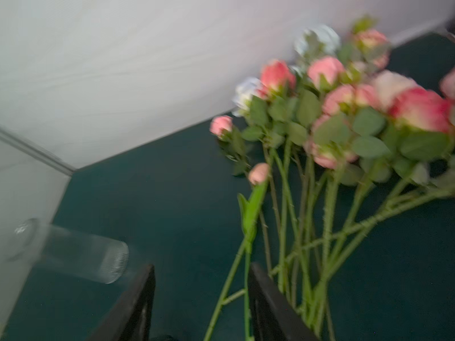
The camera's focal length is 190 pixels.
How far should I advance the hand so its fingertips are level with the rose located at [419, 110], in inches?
approx. 7.5 in
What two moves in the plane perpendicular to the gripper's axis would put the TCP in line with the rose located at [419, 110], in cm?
29.1 cm right and 3.4 cm up
